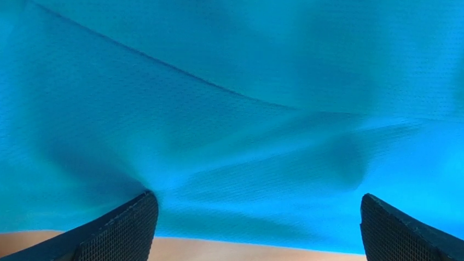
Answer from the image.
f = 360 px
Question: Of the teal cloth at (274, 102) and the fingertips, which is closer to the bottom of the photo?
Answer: The fingertips.

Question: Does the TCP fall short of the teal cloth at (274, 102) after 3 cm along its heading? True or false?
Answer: False.

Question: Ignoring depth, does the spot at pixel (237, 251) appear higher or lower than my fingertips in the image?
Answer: Lower.

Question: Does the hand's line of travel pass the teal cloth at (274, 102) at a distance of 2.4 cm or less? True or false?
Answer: False.

